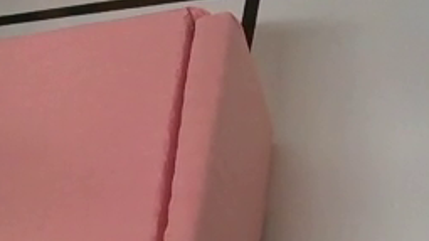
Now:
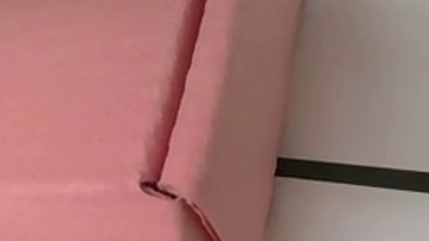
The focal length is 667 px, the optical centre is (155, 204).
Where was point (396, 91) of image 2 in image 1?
out of view
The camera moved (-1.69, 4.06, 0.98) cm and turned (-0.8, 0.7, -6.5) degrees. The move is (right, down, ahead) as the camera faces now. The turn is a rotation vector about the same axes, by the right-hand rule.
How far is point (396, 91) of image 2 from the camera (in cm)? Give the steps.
Same point in image 1: out of view, so can't triangulate
Depth by eye ≈ 12.0 cm
